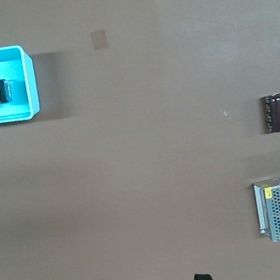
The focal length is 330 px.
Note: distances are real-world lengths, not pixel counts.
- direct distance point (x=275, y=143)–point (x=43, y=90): 40.9 cm
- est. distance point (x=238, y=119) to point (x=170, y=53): 16.2 cm
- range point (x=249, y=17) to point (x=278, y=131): 19.3 cm
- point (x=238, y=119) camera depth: 57.6 cm
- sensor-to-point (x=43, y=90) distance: 55.5 cm
